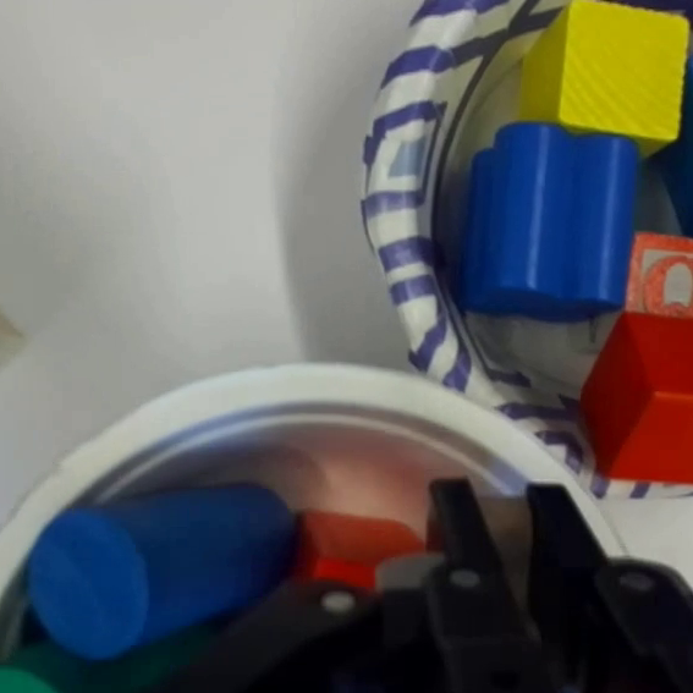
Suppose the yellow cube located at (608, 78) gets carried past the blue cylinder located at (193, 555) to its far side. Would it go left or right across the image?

Left.

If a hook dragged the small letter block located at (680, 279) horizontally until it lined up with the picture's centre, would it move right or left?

Left.

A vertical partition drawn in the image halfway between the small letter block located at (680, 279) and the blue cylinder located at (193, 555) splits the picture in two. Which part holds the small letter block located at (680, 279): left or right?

Right.

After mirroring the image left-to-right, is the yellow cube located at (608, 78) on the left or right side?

Left.

